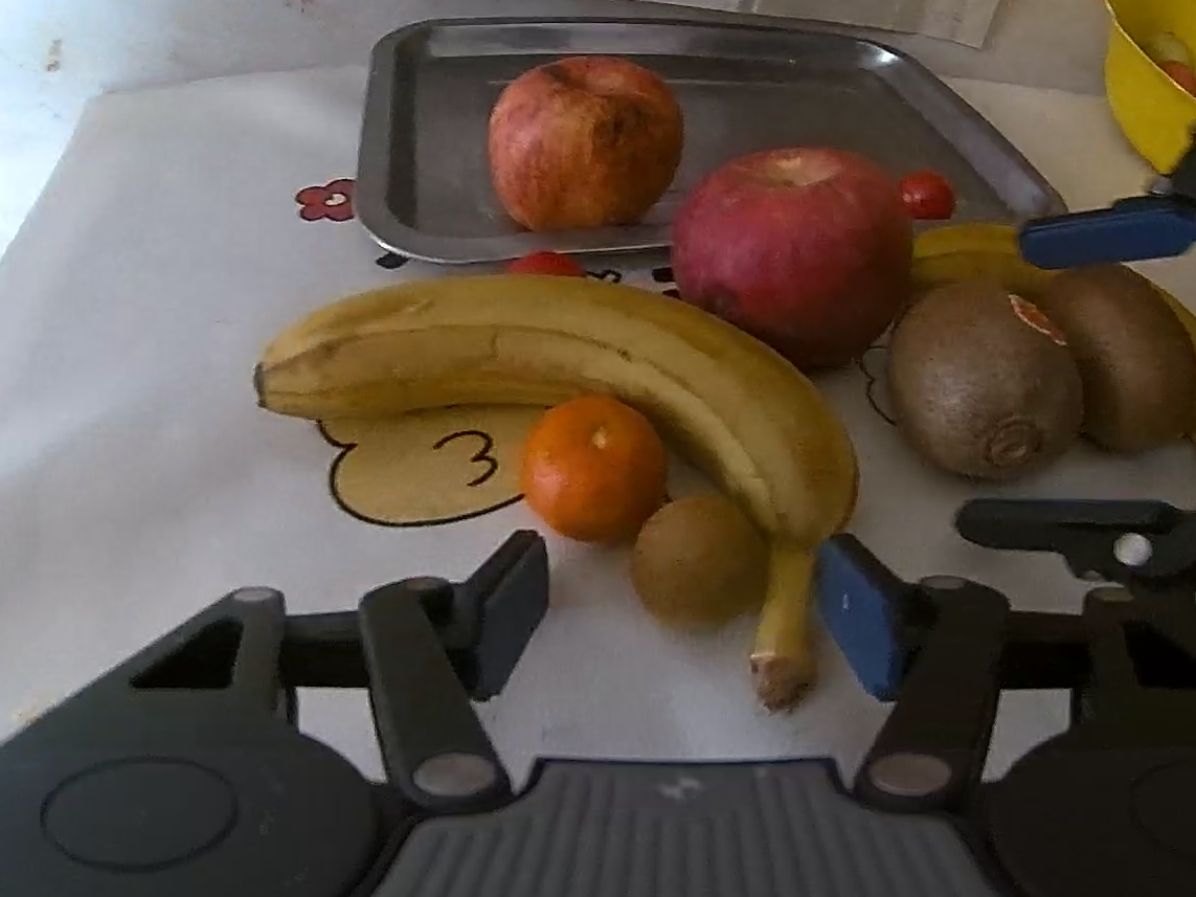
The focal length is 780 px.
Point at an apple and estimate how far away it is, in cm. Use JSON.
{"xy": [794, 243], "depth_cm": 19.7}
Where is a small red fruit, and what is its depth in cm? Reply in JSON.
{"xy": [928, 195], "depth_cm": 30.2}
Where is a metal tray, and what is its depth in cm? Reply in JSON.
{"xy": [748, 87], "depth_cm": 39.4}
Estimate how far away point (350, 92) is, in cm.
33.4
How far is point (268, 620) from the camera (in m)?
0.087
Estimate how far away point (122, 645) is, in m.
0.131
